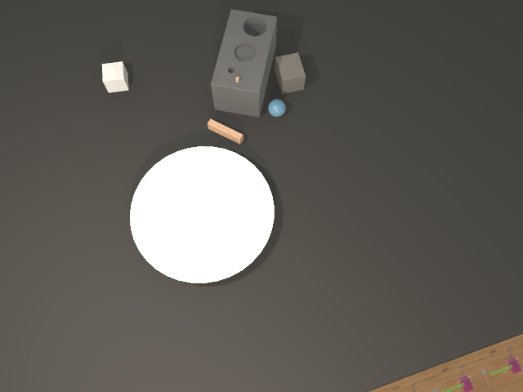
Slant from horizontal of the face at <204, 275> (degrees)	25
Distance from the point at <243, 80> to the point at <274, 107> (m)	0.068
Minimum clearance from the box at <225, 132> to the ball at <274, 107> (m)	0.057
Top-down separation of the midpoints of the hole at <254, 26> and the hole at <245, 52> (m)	0.049
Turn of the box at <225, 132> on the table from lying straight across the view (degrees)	28
